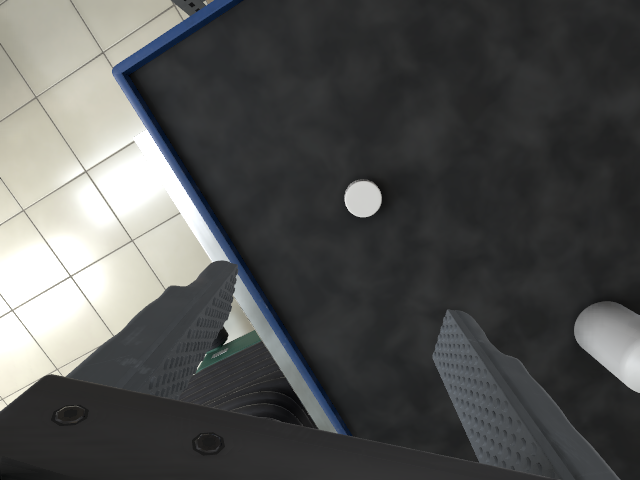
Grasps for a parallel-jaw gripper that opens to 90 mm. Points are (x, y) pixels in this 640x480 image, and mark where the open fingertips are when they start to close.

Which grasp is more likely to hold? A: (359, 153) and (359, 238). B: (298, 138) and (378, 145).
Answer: A

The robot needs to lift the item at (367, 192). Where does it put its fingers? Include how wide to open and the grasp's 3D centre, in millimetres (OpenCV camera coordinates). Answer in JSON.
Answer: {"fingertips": [[335, 209], [389, 184]], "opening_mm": 55, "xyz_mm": [40, -41, 400]}

